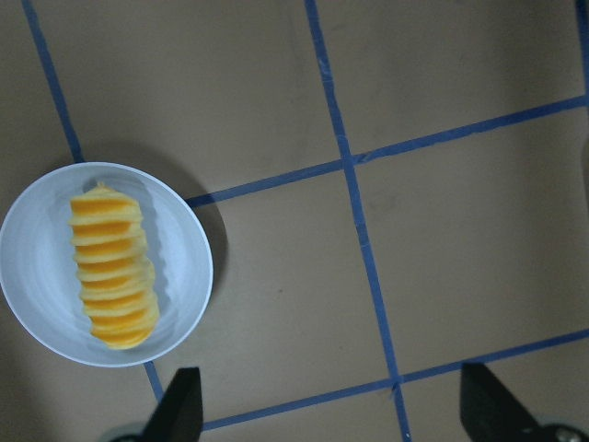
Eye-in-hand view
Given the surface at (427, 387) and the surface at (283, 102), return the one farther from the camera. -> the surface at (427, 387)
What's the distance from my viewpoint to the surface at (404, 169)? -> 412 millimetres
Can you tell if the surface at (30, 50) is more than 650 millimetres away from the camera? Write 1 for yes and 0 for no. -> 0
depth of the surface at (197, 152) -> 406 millimetres
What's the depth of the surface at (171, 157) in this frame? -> 407 millimetres
